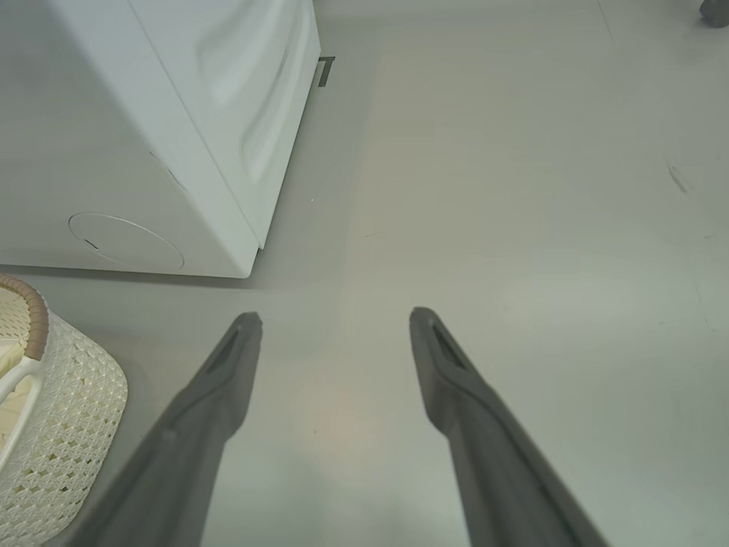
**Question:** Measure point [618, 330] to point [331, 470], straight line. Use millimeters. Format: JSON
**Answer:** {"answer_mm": 293}

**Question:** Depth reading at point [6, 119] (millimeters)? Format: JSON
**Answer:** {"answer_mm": 219}

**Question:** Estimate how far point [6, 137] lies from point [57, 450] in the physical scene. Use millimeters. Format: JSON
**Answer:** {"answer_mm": 237}

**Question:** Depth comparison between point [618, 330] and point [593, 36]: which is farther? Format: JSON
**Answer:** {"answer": "point [593, 36]"}

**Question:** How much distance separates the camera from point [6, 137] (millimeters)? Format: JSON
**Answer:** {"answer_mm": 234}

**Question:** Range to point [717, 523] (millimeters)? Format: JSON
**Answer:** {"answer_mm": 283}

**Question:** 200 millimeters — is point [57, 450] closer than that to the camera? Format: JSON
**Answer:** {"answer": false}

